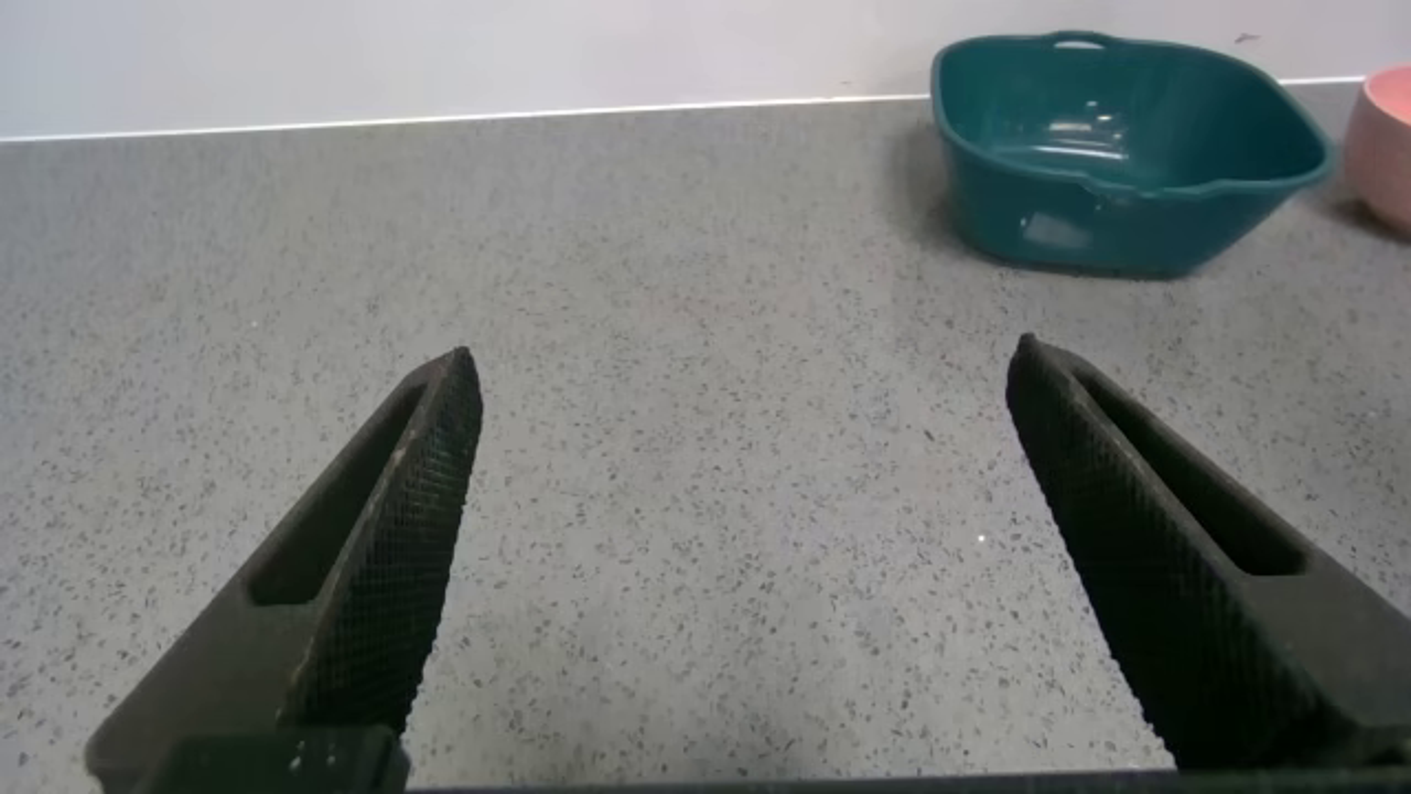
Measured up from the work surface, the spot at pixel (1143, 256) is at 0.020 m.
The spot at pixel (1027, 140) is 0.015 m above the work surface.
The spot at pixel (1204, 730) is 0.190 m above the work surface.
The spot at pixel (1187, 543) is 0.201 m above the work surface.
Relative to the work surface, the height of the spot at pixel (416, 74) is 0.039 m.
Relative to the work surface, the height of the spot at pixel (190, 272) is 0.000 m.
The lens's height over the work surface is 0.271 m.
